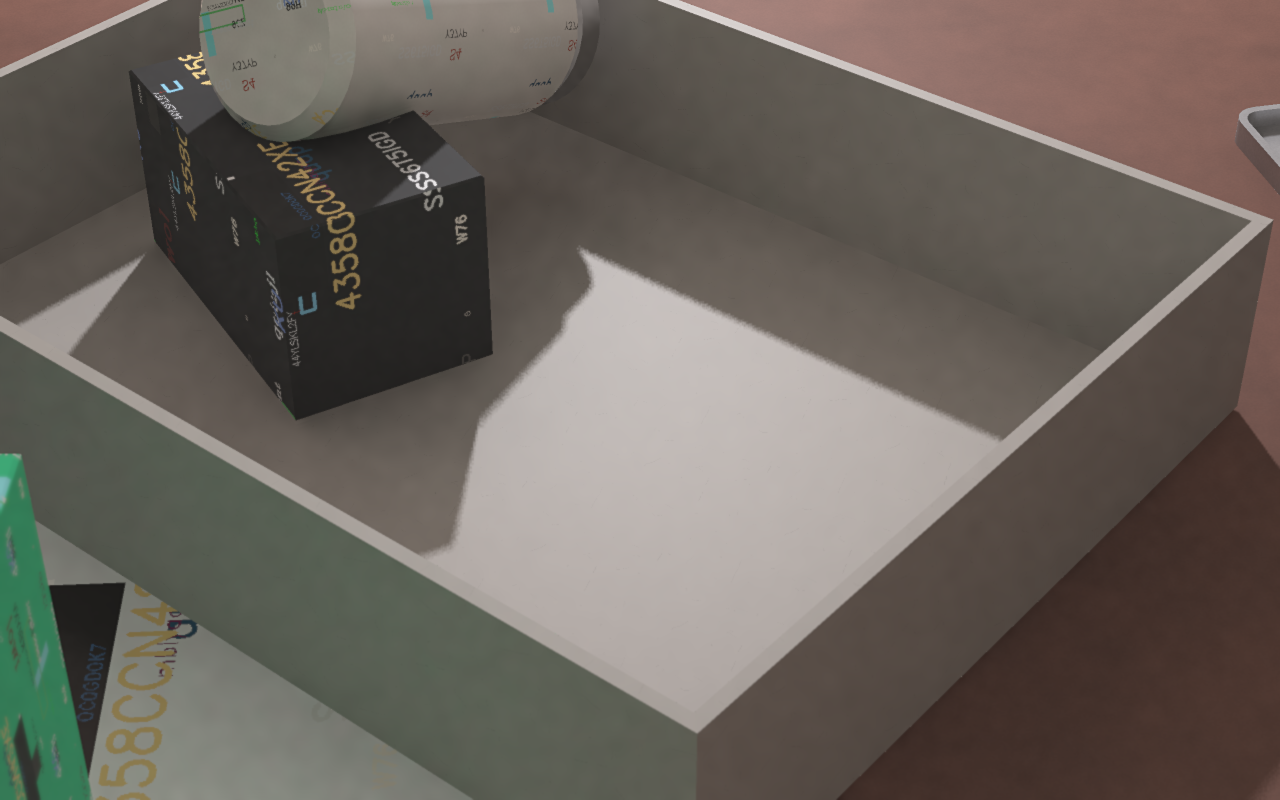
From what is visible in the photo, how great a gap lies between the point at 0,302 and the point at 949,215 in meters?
0.344

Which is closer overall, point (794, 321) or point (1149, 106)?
point (794, 321)

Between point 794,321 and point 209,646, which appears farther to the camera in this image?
point 794,321

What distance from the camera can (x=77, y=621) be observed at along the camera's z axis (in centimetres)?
68.9

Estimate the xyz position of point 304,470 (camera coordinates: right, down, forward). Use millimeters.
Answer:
(-110, 23, 743)

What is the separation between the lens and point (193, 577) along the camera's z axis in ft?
2.216

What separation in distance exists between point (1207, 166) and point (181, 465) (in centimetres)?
45.6

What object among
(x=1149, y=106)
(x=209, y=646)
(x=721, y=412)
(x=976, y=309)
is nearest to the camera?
(x=209, y=646)

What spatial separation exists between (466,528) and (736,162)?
220 millimetres

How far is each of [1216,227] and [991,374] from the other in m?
0.093

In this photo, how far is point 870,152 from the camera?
2.701 feet

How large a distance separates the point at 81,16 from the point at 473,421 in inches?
14.21

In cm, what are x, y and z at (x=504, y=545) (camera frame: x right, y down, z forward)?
(-4.3, 4.6, 71.3)

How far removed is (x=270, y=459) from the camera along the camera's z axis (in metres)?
0.748

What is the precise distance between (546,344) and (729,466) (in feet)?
0.306

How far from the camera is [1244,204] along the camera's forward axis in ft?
2.898

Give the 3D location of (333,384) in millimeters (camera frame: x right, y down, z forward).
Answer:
(-103, -5, 764)

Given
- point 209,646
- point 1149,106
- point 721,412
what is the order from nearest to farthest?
point 209,646 < point 721,412 < point 1149,106

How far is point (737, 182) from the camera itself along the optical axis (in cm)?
87.5

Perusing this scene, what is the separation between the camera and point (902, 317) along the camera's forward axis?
81.4 centimetres

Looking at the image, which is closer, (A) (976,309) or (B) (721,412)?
(B) (721,412)

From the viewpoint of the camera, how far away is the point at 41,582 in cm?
41.7

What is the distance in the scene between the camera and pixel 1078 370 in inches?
31.01
